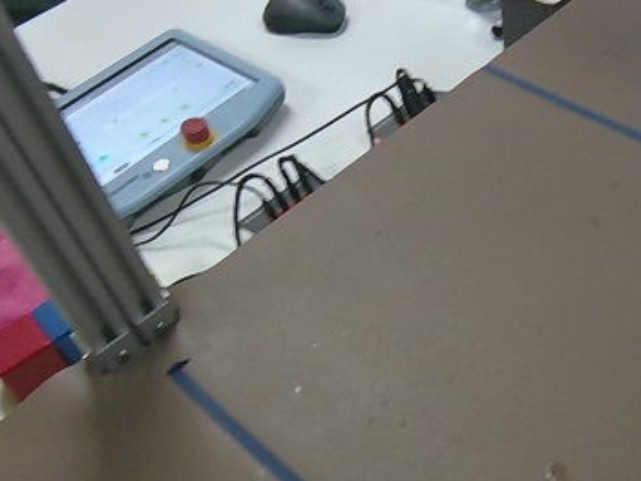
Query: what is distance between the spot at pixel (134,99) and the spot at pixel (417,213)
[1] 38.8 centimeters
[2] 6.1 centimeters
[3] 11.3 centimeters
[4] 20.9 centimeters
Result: 1
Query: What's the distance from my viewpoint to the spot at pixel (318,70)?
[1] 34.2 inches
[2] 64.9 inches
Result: 1
